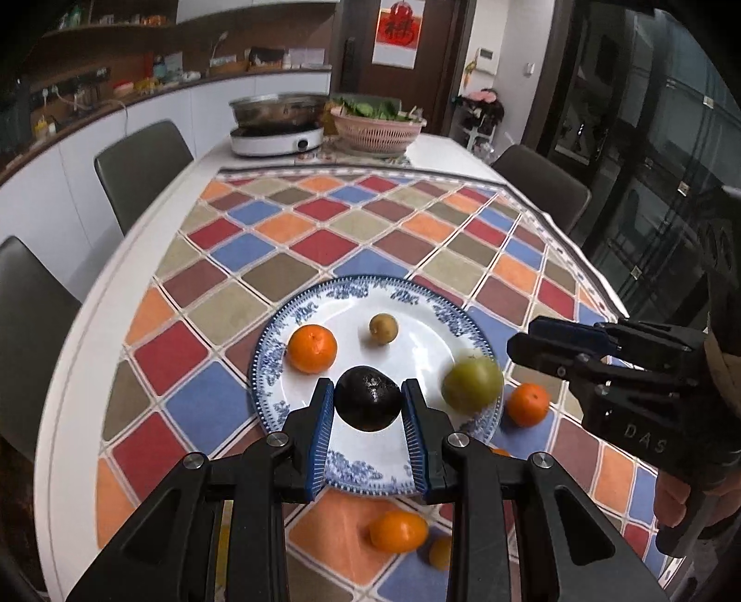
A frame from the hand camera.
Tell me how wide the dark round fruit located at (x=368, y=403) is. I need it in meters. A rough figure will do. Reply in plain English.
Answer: In reality, the dark round fruit located at (x=368, y=403) is 0.03 m wide.
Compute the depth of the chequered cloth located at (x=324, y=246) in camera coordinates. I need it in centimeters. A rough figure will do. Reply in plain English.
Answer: Relative to the camera, the chequered cloth located at (x=324, y=246) sits at a depth of 36 cm.
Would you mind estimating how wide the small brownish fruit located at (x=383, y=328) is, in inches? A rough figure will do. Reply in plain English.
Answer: To fit around the small brownish fruit located at (x=383, y=328), the fingers should spread 1 in.
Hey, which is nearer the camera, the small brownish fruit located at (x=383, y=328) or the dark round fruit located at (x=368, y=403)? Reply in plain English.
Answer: Of the small brownish fruit located at (x=383, y=328) and the dark round fruit located at (x=368, y=403), the lower depth value goes to the dark round fruit.
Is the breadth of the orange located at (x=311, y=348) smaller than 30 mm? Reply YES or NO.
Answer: NO.
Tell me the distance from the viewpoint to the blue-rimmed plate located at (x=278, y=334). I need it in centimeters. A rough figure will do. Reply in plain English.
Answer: The range from the camera to the blue-rimmed plate located at (x=278, y=334) is 25 cm.
